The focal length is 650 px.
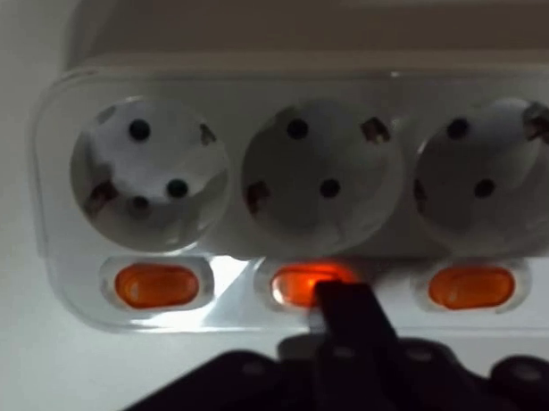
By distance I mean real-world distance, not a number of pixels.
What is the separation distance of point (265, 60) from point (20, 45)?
73mm

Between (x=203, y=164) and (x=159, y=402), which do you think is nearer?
(x=159, y=402)

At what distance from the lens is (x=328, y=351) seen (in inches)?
5.02

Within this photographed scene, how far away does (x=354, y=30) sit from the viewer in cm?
19.5

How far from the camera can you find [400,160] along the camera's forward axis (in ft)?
0.546

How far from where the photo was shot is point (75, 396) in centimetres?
22.5

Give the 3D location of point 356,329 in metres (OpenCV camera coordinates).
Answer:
(0.017, 0.027, 0.141)

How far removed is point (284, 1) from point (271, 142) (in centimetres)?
4.4

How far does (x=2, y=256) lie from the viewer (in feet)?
0.675

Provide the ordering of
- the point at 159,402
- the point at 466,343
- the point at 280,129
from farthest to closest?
1. the point at 466,343
2. the point at 280,129
3. the point at 159,402

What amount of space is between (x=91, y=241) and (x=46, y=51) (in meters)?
0.061

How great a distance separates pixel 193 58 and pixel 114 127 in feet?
0.089

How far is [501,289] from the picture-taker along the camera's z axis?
17.7cm

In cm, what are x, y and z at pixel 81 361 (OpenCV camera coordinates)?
(-6.7, 5.4, 22.1)

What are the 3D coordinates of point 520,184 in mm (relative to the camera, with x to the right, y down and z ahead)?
(65, -5, 181)

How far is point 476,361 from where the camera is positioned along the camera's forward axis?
233 mm

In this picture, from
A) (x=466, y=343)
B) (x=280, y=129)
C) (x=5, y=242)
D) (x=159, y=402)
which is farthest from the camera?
(x=466, y=343)

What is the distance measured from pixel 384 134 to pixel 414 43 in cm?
4.4

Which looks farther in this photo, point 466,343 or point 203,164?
point 466,343

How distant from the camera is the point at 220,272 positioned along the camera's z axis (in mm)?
171

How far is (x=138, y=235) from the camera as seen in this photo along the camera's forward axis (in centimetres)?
17.1

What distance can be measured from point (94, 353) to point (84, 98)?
4.04 inches

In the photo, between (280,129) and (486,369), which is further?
(486,369)
